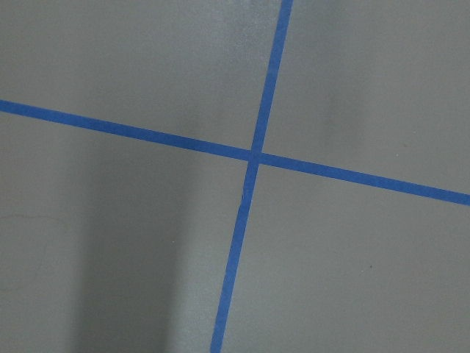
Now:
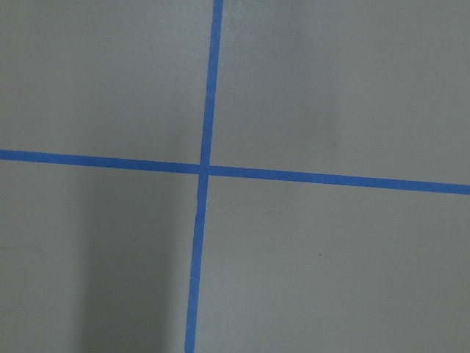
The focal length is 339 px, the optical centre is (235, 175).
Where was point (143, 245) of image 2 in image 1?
[178, 233]
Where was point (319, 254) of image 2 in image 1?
[370, 266]
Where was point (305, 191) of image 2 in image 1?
[364, 194]
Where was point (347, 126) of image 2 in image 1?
[421, 127]
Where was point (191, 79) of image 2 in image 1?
[252, 52]
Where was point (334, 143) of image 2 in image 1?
[403, 145]
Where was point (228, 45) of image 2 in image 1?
[299, 17]
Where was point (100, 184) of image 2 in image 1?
[138, 160]
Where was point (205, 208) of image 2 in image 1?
[251, 200]
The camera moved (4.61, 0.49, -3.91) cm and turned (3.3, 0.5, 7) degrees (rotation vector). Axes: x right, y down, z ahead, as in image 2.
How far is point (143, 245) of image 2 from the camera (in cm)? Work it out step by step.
Same point in image 1: (178, 233)
Lens distortion: small
With the camera's turn undone = (178, 233) rotated by (-3.3, -0.5, -7) degrees = (183, 260)
Shift in x = 183 - 143 = 40 px
Pixels from centre = 183 - 235 = -52 px
Depth = (focal length · move right - pixels from centre · move ahead) / shift = (339 · 4.61 - (-52) · (-3.91)) / 40 = (1562.79 - 203.32) / 40 = 1359.47 / 40 = 34.0 cm
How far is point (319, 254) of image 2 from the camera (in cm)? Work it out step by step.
Same point in image 1: (370, 266)
Lens distortion: small
With the camera's turn undone = (370, 266) rotated by (-3.3, -0.5, -7) degrees = (380, 270)
Shift in x = 380 - 319 = 61 px
Pixels from centre = 380 - 235 = 145 px
Depth = (focal length · move right - pixels from centre · move ahead) / shift = (339 · 4.61 - 145 · (-3.91)) / 61 = (1562.79 - (-566.95)) / 61 = 2129.74 / 61 = 34.9 cm
